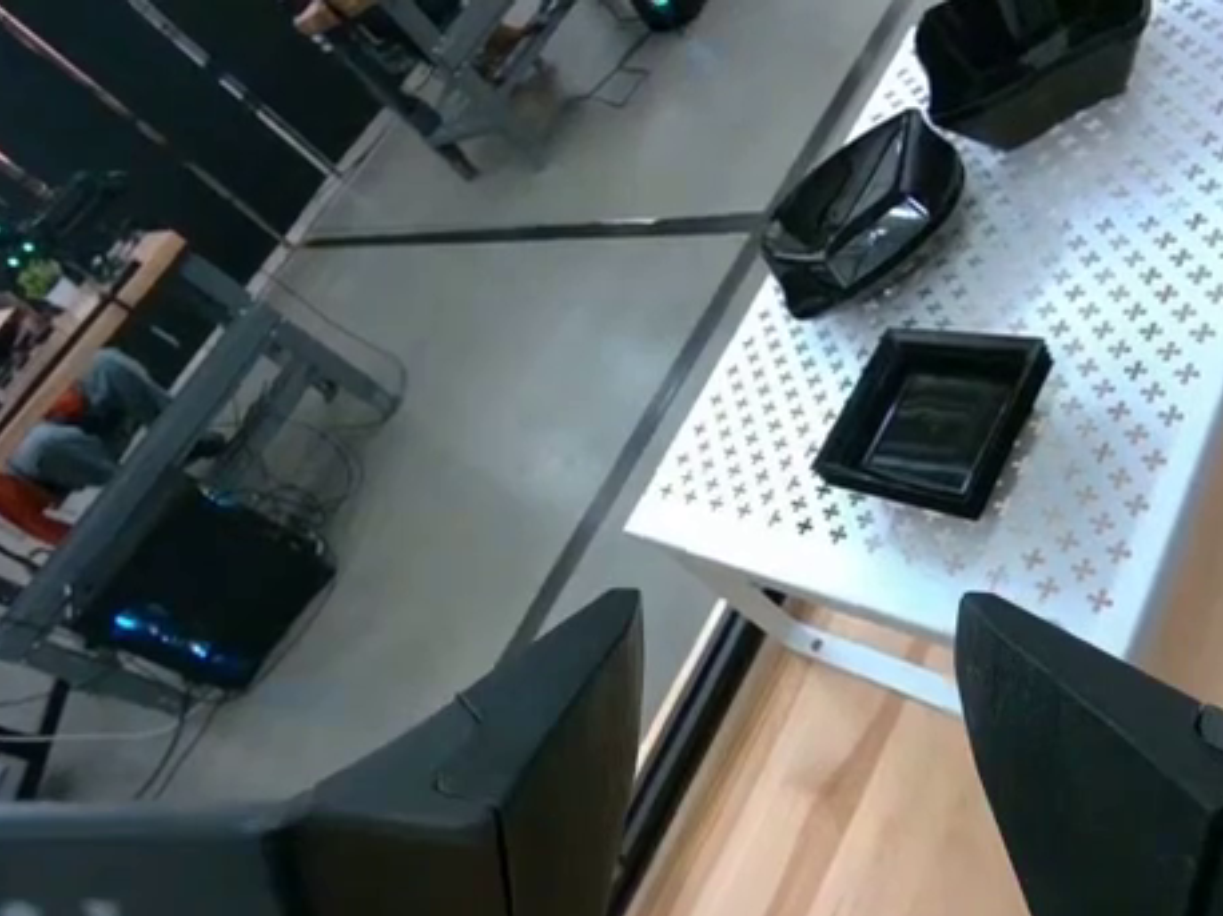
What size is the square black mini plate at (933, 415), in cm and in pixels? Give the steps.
Actual size ≈ 6.3 cm
Edges: (894, 498), (970, 335)
Size in the image = √((970 − 894)² + (498 − 335)²) = 180 px
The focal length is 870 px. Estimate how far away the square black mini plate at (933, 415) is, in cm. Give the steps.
Depth = focal length × actual size / size in the image = 870 × 6.3 / 180 = 30.4 cm
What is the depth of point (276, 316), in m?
2.75
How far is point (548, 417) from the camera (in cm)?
241.4
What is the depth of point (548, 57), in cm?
361.0
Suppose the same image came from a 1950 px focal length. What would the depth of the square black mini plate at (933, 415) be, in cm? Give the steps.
Depth = focal length × actual size / size in the image = 1950 × 6.3 / 180 = 68.2 cm
